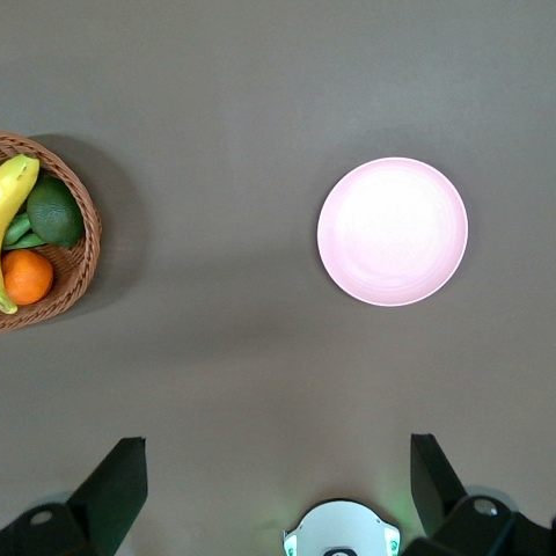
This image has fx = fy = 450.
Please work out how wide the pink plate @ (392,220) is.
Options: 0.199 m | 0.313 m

0.199 m

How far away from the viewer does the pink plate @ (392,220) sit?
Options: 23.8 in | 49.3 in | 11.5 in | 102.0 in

23.8 in

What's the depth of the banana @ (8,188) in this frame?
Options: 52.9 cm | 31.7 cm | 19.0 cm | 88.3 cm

52.9 cm

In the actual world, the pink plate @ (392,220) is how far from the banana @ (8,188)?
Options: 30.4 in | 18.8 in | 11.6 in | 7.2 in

18.8 in

